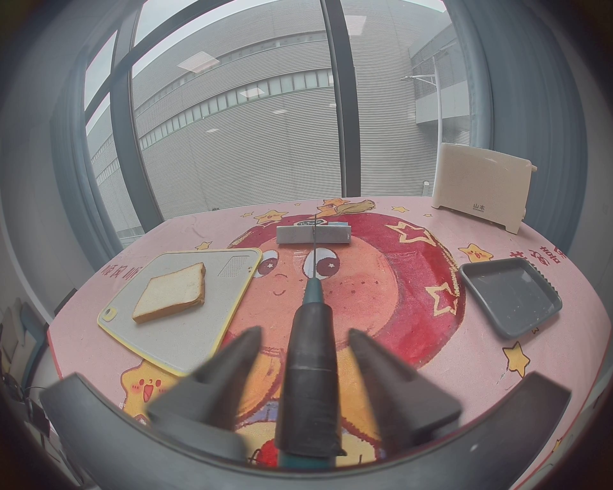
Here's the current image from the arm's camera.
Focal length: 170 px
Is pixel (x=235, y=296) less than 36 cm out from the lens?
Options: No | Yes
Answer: Yes
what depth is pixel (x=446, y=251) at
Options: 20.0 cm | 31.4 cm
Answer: 20.0 cm
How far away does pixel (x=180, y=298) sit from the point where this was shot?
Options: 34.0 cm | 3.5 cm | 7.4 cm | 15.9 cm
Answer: 15.9 cm
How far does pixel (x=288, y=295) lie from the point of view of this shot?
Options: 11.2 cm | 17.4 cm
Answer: 17.4 cm
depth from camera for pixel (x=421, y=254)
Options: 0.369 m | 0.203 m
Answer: 0.203 m
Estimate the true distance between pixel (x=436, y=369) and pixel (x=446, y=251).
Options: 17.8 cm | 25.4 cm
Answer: 17.8 cm
